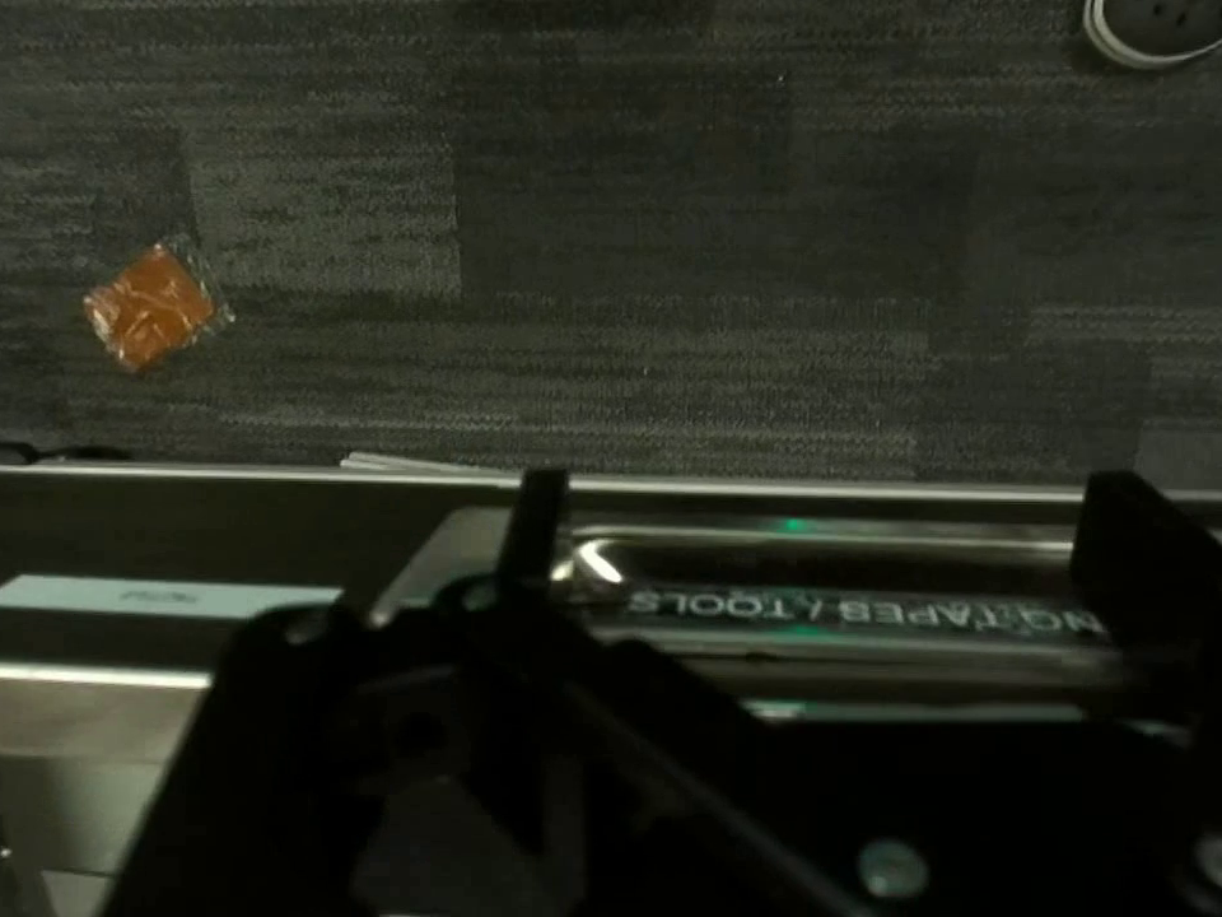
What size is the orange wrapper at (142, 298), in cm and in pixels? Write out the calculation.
Actual size ~ 11.9 cm
Endpoints: (122, 271), (179, 349)
Size in pixels = sqrt((179 - 122)**2 + (349 - 271)**2) = 97 px
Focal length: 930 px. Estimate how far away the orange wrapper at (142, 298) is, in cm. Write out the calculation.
Depth = focal length * actual size / size in pixels = 930 * 11.9 / 97 = 114.1 cm
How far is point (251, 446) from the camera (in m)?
1.246
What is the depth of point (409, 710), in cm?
11.3
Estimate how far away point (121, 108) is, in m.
1.135
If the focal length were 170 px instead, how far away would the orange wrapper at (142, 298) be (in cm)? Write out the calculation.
Depth = focal length * actual size / size in pixels = 170 * 11.9 / 97 = 20.9 cm
